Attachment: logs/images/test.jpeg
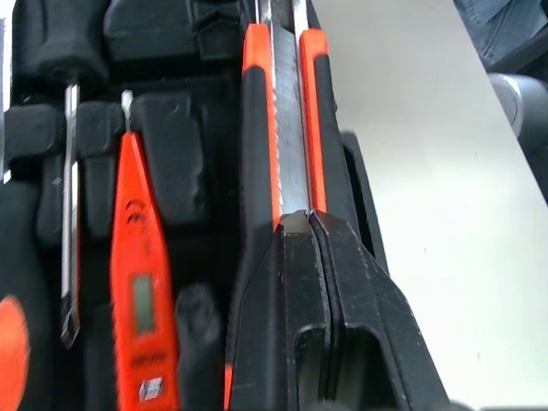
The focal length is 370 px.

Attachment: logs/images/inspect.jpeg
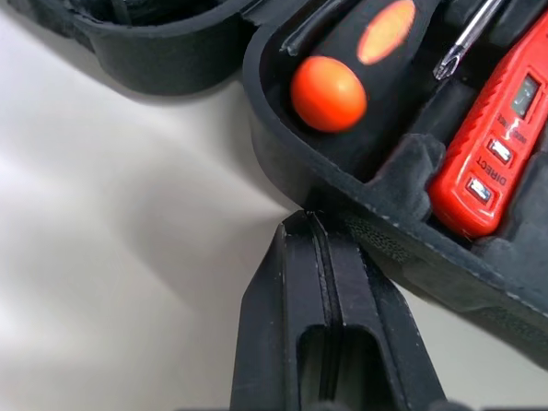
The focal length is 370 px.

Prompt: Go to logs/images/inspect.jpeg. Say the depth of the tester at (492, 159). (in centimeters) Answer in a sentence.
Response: It's 9.4 centimeters away.

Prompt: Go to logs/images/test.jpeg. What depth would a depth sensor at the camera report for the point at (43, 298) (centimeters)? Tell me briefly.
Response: Close to 10.8 centimeters.

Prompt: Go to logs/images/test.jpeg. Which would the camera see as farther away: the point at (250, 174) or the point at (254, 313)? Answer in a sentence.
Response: The point at (250, 174) is more distant.

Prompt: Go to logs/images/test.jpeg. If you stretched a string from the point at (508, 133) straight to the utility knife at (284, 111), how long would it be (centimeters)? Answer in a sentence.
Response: They're about 13.0 centimeters apart.

